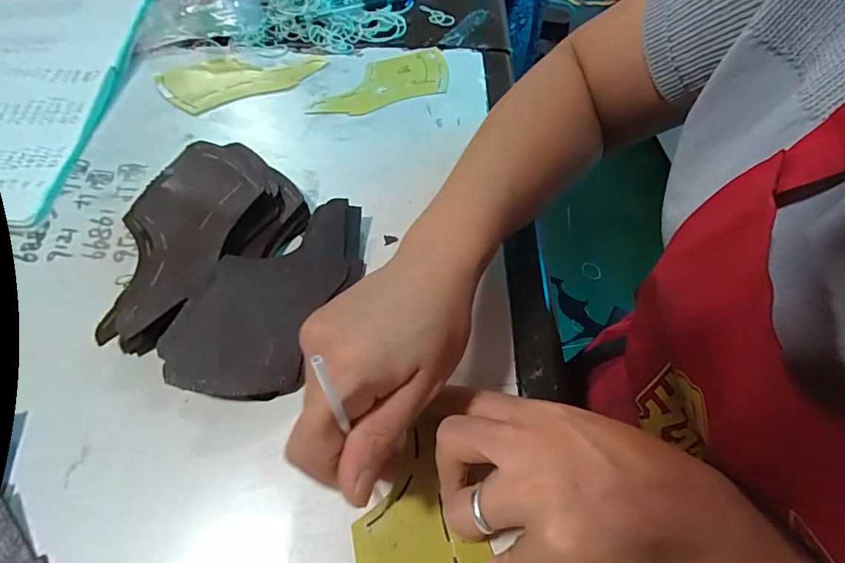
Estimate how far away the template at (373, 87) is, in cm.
43.1
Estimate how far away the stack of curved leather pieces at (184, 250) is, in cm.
31.7
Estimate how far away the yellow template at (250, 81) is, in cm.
43.4
